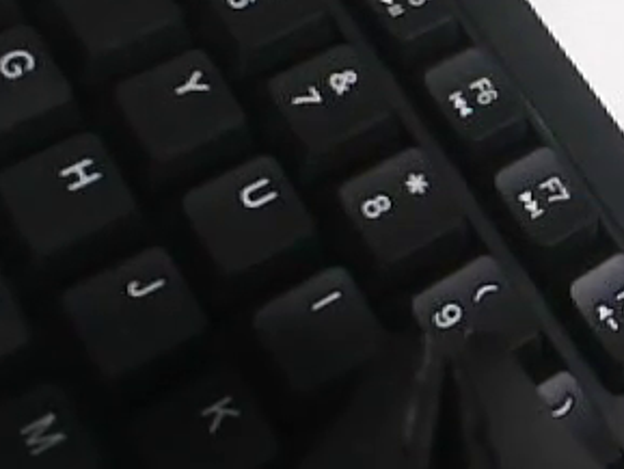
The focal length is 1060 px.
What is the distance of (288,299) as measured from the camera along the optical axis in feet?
0.473

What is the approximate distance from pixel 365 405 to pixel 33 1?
0.089 m

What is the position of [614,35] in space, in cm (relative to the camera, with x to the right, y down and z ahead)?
(5.6, -3.7, 19.2)

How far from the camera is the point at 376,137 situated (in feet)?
0.505

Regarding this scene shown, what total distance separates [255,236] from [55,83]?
0.116 ft

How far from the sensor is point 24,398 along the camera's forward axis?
0.452 ft

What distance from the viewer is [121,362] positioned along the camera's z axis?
140 millimetres

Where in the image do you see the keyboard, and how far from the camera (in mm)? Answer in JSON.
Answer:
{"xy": [65, 18], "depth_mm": 155}

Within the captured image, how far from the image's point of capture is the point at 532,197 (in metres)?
0.151

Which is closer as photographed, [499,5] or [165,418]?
[165,418]

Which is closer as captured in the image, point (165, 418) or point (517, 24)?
point (165, 418)

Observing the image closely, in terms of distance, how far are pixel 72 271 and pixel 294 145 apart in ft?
0.112

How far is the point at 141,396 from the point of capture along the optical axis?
5.53 inches

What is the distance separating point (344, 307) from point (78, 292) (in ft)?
0.113

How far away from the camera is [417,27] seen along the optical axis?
0.522 feet

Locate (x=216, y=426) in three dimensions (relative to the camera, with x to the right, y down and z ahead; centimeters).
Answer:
(-1.2, 2.4, 13.9)

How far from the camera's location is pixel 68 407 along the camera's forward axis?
0.453 feet
